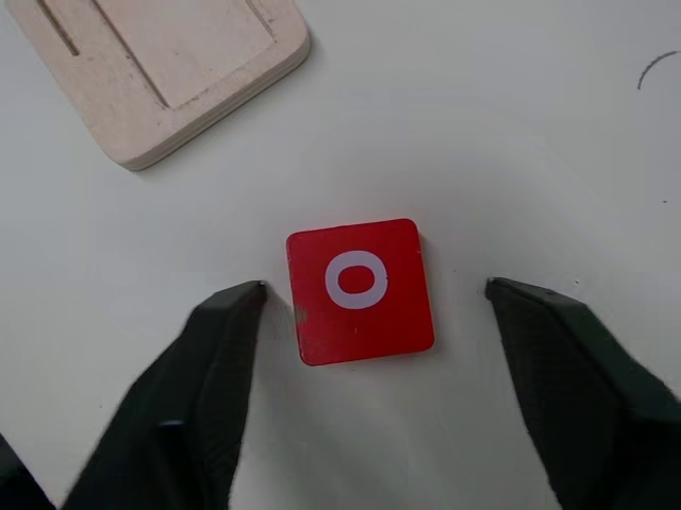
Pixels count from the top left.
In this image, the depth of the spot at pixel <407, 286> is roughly 104 millimeters.
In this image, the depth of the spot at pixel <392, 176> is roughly 121 millimeters.
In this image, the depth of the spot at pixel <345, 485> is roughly 105 millimeters.
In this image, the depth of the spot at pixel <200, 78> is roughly 118 millimeters.
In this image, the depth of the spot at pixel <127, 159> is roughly 115 millimeters.
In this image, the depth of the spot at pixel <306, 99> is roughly 122 millimeters.
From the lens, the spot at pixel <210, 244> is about 117 millimeters away.
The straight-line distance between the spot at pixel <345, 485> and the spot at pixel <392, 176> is 83 millimeters.
